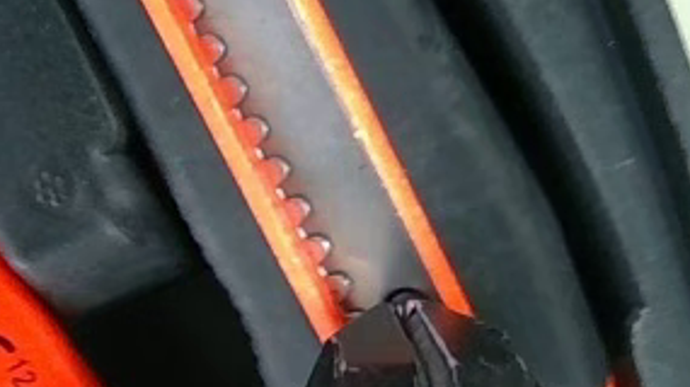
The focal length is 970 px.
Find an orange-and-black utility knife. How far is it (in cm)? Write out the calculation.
Pixel: (337, 153)
Edges: (165, 174), (449, 32)
Size in the image = sqrt((449 - 165)^2 + (174 - 32)^2) = 318 px
Real size: about 3.1 cm
Depth = focal length * real size / size in the image = 970 * 3.1 / 318 = 9.5 cm
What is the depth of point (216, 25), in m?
0.10
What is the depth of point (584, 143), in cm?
9.3
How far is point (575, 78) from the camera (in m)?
0.09
